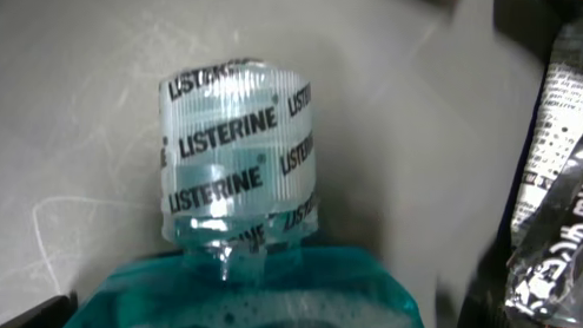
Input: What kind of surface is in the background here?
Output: It is a plain greyish surface with some light scratches and scuffs.
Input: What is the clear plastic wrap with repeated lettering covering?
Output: The printed clear wrap is around the cap and neck of the bottle.
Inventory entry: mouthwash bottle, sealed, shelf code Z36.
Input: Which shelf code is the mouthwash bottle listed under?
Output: The mouthwash bottle is listed under shelf code Z36.
Input: As seen in the photo, which lies farther from the camera: the teal Listerine mouthwash bottle seen at (243, 192) or the spot at (416, 228)?
Output: the spot at (416, 228)
Input: What depth would a depth sensor at the camera report for the spot at (32, 124)? Report lengths in meters.
Output: 0.088 m
Input: What's the distance from my viewpoint to the spot at (518, 124)? Report lengths in meters.
Output: 0.113 m
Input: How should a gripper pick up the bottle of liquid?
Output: Grip it firmly and keep it upright.
